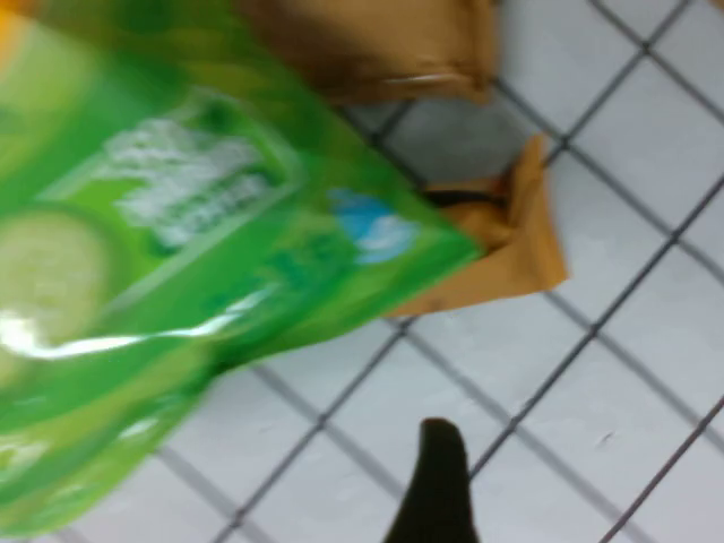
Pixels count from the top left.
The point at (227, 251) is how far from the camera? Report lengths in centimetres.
Roughly 15 centimeters from the viewpoint.

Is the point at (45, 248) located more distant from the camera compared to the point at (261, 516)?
no

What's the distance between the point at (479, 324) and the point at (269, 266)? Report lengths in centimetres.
Approximately 10 centimeters.

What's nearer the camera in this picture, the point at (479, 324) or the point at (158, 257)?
The point at (158, 257) is in front.

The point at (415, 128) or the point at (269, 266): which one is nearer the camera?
The point at (269, 266), I think.

